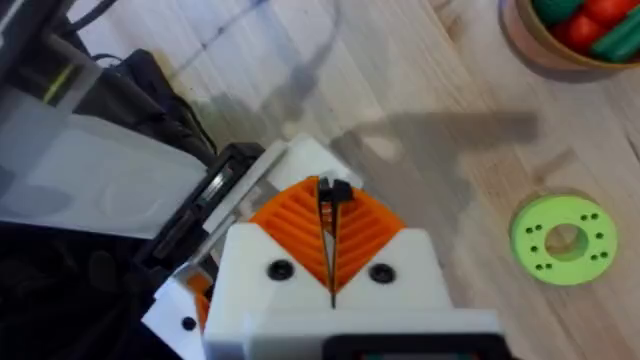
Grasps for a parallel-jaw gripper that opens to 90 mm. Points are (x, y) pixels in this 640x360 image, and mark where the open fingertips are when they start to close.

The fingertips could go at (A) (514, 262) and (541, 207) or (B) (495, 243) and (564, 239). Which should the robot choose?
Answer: B

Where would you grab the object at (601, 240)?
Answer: [[520, 275], [555, 238]]

